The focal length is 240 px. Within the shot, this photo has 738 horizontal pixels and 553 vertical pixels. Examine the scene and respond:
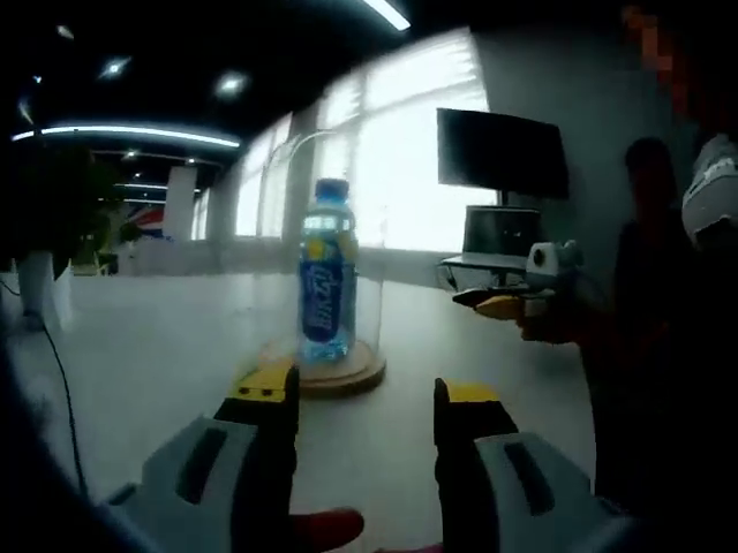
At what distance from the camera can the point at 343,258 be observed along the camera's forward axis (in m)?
0.260

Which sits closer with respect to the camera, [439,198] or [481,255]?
[481,255]

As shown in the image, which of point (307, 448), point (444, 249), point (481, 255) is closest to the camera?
point (307, 448)

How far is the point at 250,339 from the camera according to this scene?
1.104 ft

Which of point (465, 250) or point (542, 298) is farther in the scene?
point (465, 250)

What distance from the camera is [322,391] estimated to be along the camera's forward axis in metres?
0.214

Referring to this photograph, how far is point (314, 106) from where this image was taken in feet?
8.110

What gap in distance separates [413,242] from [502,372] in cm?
135.4

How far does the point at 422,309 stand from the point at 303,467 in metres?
0.536

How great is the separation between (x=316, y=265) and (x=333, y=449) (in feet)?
0.591

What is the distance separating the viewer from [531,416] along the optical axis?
0.163 metres

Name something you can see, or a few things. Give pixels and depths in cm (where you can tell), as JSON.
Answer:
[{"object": "white table", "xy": [138, 357]}, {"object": "clear glass dome cover", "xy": [302, 173]}, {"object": "person", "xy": [652, 323]}, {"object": "laptop", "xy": [496, 236], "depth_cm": 99.3}, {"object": "blue Mizone bottle", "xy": [325, 274], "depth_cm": 25.5}, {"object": "monitor", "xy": [502, 156], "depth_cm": 86.6}]

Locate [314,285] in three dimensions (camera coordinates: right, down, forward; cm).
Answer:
(-6.4, 1.8, 25.8)

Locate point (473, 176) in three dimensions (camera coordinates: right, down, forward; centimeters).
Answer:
(41.7, -38.2, 90.7)

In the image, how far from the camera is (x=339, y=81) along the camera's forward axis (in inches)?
85.26

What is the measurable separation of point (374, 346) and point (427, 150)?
152.9 centimetres

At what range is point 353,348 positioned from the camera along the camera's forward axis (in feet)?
0.977

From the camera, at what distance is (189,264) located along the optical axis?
867 mm
